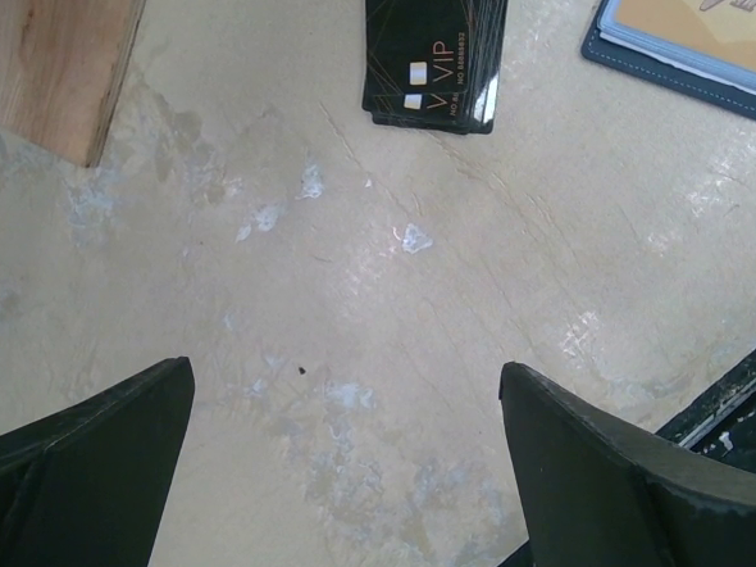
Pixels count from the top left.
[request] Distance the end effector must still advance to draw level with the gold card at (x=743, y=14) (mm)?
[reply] Approx. 178 millimetres.
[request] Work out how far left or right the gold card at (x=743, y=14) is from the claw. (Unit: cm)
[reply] 18 centimetres right.
